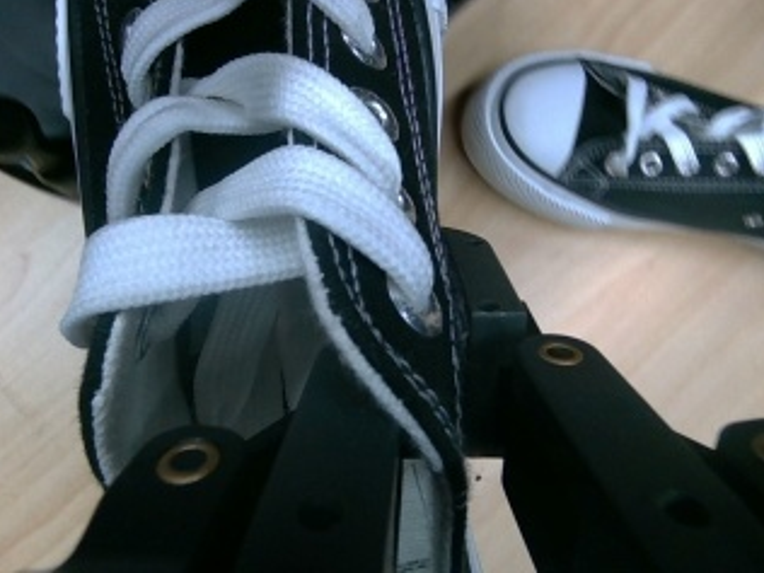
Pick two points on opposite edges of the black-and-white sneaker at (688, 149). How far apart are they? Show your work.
Physical size ≈ 6.8 cm
Edge pixels: (676, 224), (698, 88)
Apparent size = √((698 − 676)² + (224 − 88)²) = 138 px
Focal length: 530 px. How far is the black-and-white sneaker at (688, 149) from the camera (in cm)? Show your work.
Depth = focal length × physical size ÷ apparent size = 530 × 6.8 ÷ 138 = 26.1 cm
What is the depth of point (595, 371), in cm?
7.4
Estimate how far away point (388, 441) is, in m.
0.063
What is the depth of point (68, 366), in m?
0.273
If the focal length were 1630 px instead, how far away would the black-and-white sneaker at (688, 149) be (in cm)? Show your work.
Depth = focal length × physical size ÷ apparent size = 1630 × 6.8 ÷ 138 = 80.3 cm
